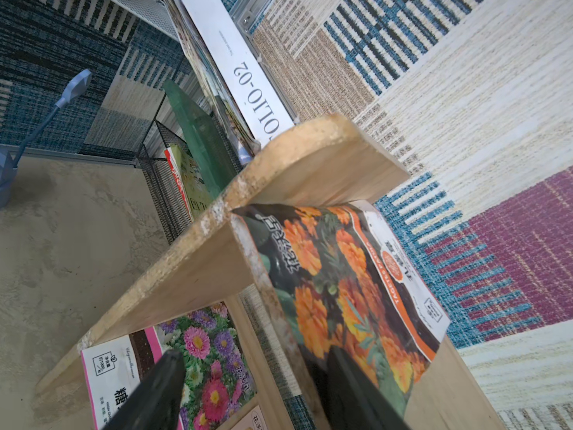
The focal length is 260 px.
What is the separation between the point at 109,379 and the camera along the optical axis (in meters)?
0.212

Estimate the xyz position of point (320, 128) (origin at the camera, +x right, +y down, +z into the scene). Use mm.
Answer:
(14, -35, 115)

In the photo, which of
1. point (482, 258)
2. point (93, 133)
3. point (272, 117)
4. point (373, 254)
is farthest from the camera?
point (93, 133)

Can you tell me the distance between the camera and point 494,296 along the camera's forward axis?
0.359 metres

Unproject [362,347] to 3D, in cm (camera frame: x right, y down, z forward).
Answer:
(3.5, 5.8, 12.8)

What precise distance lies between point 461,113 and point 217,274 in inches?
14.13

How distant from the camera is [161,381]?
0.072 metres

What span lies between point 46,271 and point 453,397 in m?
0.540

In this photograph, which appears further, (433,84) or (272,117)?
(433,84)

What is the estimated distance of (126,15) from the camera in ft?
1.373

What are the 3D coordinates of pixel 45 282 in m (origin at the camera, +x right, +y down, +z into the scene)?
(-0.385, 0.100, 0.374)

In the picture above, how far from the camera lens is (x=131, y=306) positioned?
0.178 meters

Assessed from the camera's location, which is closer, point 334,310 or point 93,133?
point 334,310

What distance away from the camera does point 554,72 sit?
32.0cm

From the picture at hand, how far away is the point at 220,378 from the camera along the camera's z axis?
0.965 ft

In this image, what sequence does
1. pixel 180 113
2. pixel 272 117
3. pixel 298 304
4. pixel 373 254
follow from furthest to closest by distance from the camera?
pixel 180 113, pixel 272 117, pixel 373 254, pixel 298 304

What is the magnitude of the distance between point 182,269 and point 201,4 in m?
0.309

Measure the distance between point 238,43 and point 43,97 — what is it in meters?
0.429

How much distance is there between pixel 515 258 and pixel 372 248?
0.258 m

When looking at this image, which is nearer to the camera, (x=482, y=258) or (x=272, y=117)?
(x=272, y=117)

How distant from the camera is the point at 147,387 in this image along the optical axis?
6.9 centimetres

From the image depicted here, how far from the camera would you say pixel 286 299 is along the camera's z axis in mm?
109

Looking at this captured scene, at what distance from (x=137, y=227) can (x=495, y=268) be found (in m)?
0.627
